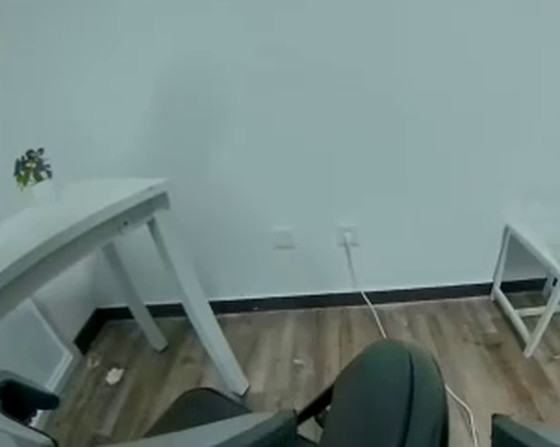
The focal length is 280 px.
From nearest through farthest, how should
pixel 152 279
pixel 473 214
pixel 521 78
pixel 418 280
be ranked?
pixel 521 78 → pixel 473 214 → pixel 418 280 → pixel 152 279

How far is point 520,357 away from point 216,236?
1347mm

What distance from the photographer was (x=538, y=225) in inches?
33.52

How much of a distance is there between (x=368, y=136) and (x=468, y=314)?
89.7cm

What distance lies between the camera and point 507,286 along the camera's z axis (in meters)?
1.038

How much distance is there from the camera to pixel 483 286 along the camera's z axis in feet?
3.491

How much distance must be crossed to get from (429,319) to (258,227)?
0.828 m

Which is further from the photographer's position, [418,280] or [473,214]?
[418,280]

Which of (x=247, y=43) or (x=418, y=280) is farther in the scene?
(x=418, y=280)

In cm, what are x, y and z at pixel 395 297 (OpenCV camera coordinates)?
(51.6, 33.7, 117.2)

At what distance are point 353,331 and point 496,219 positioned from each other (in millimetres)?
793

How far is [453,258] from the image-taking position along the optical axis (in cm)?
104.9

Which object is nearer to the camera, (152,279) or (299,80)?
(299,80)

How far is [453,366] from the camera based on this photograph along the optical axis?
80.4 cm

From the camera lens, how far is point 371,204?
1.031 meters

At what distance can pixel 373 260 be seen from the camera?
1.127m

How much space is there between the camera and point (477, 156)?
2.827 ft

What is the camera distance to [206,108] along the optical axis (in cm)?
100.7

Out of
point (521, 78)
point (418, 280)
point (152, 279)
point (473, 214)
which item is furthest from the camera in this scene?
point (152, 279)

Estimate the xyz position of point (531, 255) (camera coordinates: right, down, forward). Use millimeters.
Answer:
(1150, 105, 946)

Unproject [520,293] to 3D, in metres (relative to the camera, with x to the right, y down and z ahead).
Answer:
(1.189, 0.328, 1.024)

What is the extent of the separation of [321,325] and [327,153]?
0.715 m

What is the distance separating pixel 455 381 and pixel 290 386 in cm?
61.2
